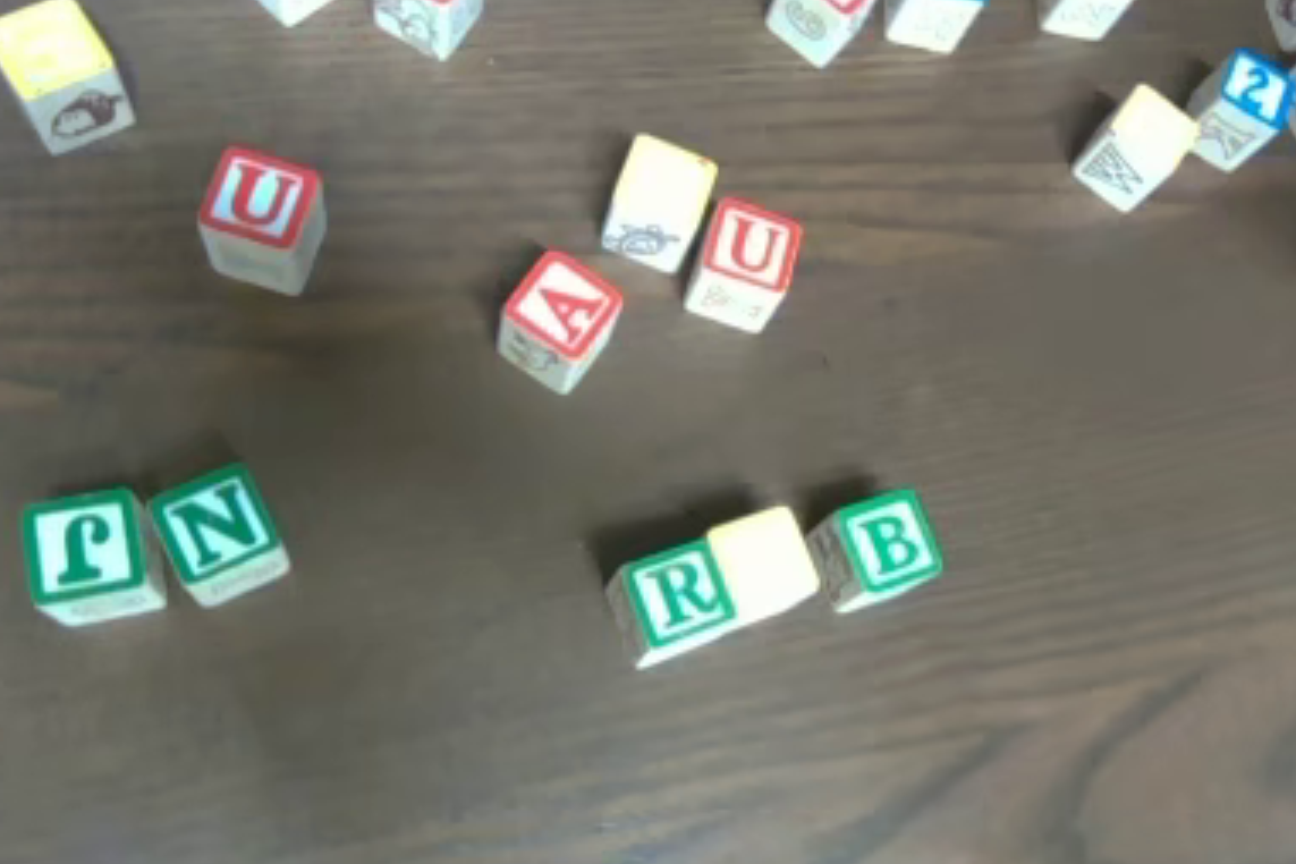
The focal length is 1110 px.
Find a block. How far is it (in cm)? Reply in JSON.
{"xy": [49, 45], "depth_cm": 34.1}
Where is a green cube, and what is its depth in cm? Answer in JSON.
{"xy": [216, 528], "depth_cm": 31.6}
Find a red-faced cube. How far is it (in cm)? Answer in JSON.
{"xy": [260, 222], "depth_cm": 34.1}
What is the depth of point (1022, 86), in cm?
45.9
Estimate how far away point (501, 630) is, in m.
0.357
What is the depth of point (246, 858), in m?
0.324
